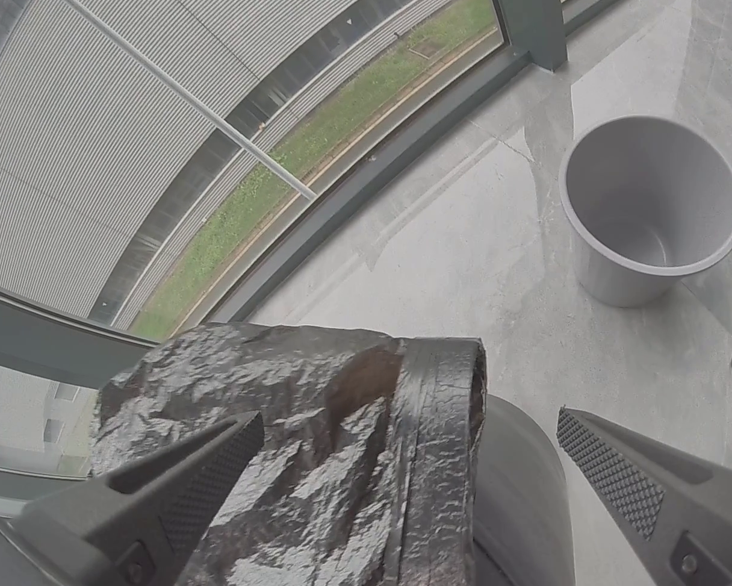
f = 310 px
Input: Is the separation between the surface at x=586, y=300 and the camera under 100 cm? Yes or no?
Output: Yes.
Input: depth of the surface at x=430, y=269
Report lengths in centimeters.
Output: It's 60.9 cm away.
Input: What's the distance to the surface at x=452, y=374 from the camera position in centimeters?
Output: 10.7 cm.
Input: Along the viewing direction, how far away is the surface at x=519, y=195 in centimeters?
Output: 54.8 cm, roughly.
Input: what is distance between the surface at x=430, y=269 and the surface at x=129, y=255
Report lengths in centimeters.
Output: Just about 66.9 cm.
Input: What is the depth value of the surface at x=493, y=165 in centimeters?
Output: Approximately 59.3 cm.
Input: Which is nearer to us in this shot, the surface at x=129, y=255 or the surface at x=519, y=220?
Output: The surface at x=519, y=220 is nearer the lens.
Input: How far is the surface at x=452, y=374 away from the surface at x=519, y=195 in centimeters?
Output: Around 56.2 cm.
